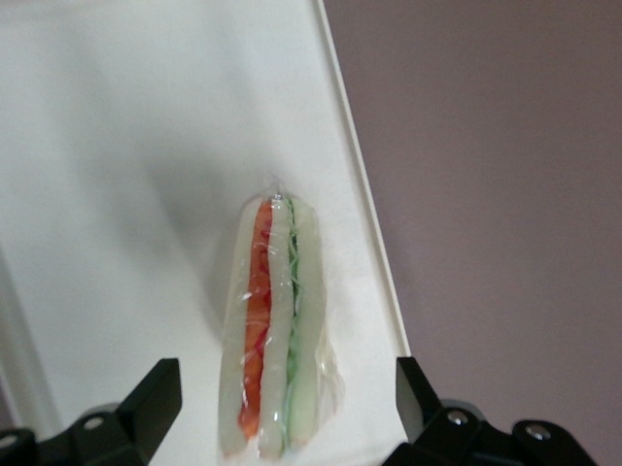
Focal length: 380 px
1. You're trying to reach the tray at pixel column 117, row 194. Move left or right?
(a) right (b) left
(b) left
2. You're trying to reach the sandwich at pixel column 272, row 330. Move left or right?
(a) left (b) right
(a) left
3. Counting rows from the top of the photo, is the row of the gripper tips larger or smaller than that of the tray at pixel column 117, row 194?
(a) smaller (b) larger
(b) larger
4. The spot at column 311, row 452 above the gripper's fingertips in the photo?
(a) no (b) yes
(a) no
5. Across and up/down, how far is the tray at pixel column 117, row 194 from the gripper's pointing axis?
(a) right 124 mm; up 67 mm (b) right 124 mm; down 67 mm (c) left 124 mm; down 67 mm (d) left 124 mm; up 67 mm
(d) left 124 mm; up 67 mm
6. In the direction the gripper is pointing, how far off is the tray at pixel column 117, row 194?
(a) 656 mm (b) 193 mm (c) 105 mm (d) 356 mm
(c) 105 mm
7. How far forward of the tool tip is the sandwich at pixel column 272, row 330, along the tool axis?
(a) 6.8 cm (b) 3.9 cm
(b) 3.9 cm
